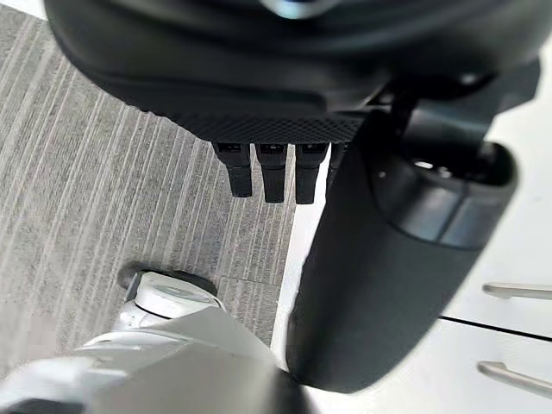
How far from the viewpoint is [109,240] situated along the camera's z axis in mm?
524

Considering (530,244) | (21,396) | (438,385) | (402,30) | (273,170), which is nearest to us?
(402,30)

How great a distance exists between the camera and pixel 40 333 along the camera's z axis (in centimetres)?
46.5

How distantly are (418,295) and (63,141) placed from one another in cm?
68.3

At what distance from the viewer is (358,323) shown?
62 mm

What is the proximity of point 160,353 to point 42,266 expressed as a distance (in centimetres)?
55.1

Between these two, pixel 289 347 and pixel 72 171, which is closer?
pixel 289 347

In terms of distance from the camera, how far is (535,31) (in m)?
0.041

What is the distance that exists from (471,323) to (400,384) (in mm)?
107

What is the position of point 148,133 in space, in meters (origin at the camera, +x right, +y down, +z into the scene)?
(-0.311, -0.189, 0.571)

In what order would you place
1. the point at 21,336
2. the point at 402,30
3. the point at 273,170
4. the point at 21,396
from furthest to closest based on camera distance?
the point at 21,336, the point at 273,170, the point at 21,396, the point at 402,30

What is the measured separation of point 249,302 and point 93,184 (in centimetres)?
41.8

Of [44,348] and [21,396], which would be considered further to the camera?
[44,348]

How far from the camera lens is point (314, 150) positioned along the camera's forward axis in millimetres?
118

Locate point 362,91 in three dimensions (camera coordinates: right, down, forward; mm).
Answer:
(14, -24, 49)

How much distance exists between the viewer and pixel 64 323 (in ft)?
1.576

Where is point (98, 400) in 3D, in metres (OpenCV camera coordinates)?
(-0.059, 0.057, 0.079)

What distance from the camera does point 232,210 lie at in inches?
24.61

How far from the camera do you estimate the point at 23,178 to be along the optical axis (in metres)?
0.480

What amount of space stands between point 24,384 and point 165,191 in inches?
20.91

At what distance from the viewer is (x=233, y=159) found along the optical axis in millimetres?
126

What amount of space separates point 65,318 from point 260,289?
382 millimetres
